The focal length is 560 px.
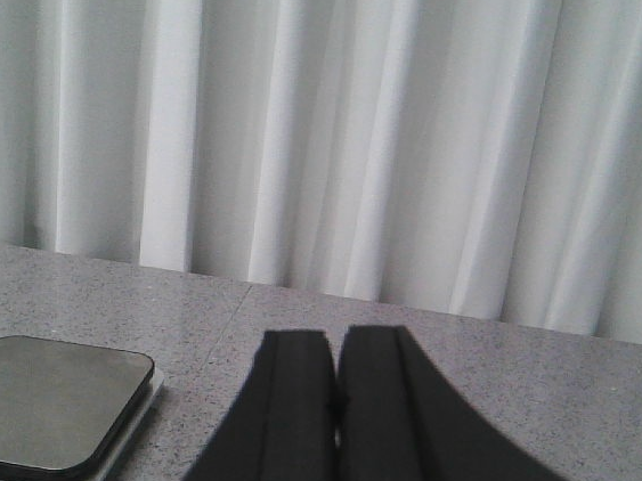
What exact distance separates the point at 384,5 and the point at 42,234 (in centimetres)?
56.0

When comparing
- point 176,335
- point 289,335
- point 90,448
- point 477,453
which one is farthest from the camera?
point 176,335

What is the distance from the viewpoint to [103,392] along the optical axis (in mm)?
427

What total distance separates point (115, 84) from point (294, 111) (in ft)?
0.777

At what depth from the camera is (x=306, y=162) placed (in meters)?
0.726

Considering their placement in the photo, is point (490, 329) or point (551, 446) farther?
point (490, 329)

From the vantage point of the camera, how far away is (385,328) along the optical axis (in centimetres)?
10.7

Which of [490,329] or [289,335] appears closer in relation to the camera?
[289,335]

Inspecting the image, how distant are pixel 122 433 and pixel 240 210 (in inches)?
15.39

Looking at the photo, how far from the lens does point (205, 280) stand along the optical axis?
0.735m

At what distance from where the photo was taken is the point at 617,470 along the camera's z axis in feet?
1.555

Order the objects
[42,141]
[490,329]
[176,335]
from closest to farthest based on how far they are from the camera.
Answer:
[176,335] < [490,329] < [42,141]

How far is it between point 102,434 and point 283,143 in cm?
41.1

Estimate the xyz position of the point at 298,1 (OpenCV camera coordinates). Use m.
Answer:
(-0.026, -0.276, 0.642)

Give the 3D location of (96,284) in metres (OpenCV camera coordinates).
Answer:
(-0.271, 0.053, 0.684)

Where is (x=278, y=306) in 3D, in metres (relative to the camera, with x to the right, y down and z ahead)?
(-0.052, 0.080, 0.693)

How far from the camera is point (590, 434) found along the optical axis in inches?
20.39

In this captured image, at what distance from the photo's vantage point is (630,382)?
24.55 inches

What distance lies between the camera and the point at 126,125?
0.740 m

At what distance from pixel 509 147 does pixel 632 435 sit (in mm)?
332

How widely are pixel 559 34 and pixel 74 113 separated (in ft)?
1.976

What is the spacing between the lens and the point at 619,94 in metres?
0.647

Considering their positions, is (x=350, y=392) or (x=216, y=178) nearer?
(x=350, y=392)
